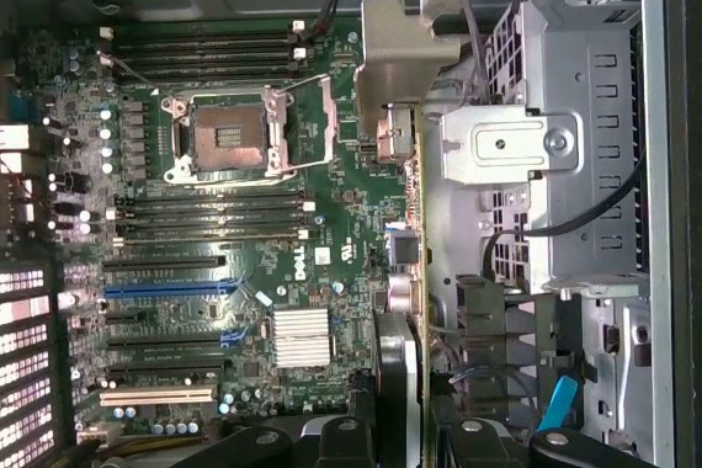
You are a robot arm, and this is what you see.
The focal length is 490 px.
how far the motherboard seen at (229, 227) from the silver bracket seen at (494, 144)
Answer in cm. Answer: I get 20.7 cm.
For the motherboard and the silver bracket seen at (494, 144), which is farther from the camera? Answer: The motherboard is further.
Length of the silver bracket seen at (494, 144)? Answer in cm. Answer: Around 8.3 cm long.
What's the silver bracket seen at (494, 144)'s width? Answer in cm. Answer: Close to 4.8 cm.
